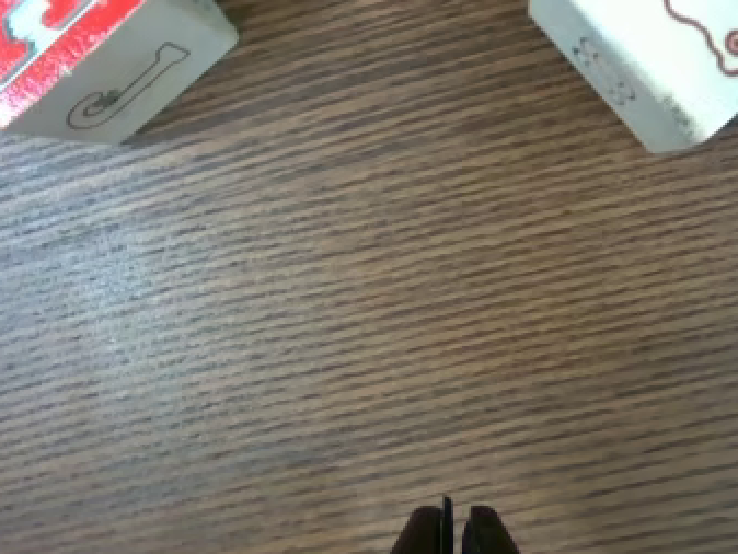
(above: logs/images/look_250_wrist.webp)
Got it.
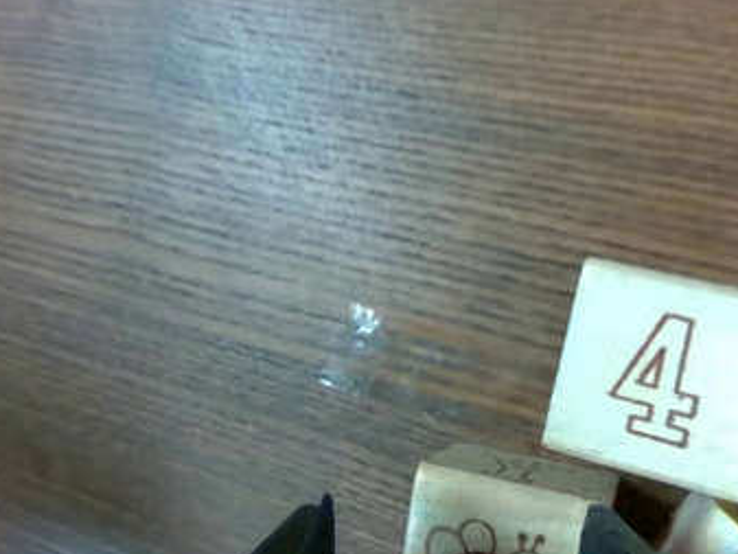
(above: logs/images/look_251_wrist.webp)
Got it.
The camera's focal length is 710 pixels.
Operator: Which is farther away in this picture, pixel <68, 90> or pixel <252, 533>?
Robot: pixel <68, 90>
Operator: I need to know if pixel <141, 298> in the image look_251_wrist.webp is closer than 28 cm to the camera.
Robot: Yes.
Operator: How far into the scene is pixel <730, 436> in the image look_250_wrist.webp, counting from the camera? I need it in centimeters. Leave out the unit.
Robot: 11.6
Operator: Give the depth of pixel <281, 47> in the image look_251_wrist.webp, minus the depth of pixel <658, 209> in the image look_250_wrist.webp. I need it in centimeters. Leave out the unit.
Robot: 4.9
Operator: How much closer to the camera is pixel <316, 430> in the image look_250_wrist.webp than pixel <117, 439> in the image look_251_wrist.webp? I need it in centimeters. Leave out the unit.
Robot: 4.3
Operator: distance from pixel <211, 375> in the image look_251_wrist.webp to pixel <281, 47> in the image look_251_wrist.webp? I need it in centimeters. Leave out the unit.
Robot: 7.5
